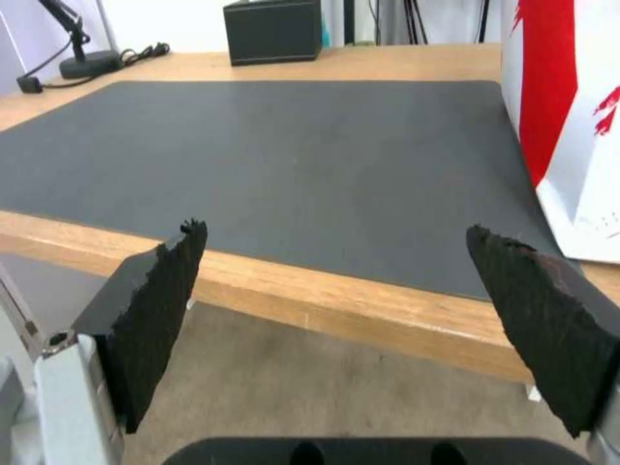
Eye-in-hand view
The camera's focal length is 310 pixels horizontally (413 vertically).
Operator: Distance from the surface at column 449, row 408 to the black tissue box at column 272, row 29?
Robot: Roughly 38.1 inches
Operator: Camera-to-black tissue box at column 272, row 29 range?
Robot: Roughly 27.3 inches
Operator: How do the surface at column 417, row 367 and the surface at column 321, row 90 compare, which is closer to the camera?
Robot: The surface at column 321, row 90
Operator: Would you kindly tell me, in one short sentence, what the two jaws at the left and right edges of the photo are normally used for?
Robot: They are used for gripping and holding objects.
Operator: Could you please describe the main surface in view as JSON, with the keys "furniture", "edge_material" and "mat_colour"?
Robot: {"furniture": "table", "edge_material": "light wood", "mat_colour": "dark grey"}
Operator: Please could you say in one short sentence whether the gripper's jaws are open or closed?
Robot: The gripper's jaws are open.
